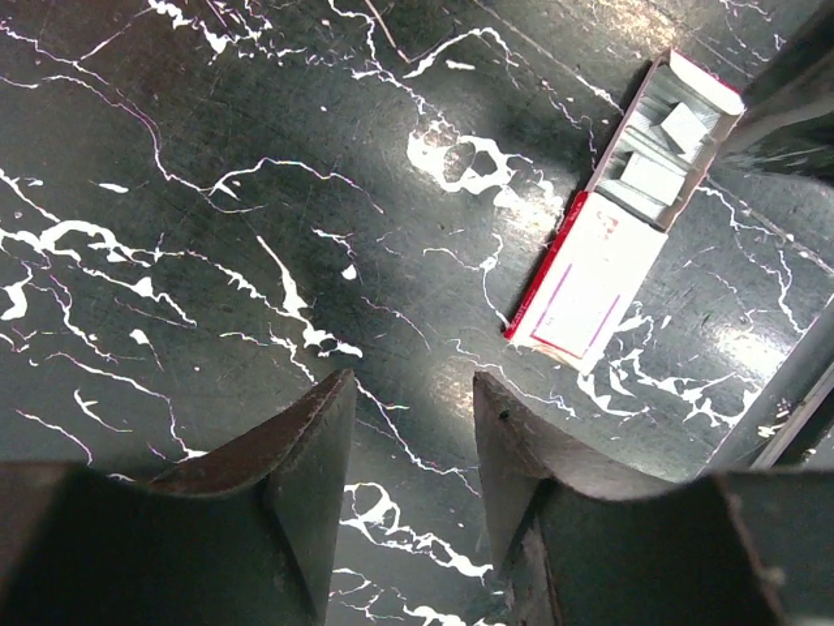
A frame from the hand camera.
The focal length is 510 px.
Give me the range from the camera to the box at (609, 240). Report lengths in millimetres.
It's 204 mm away.

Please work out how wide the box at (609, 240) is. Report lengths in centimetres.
I'd estimate 4.0 cm.

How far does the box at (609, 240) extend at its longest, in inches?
around 4.9 in

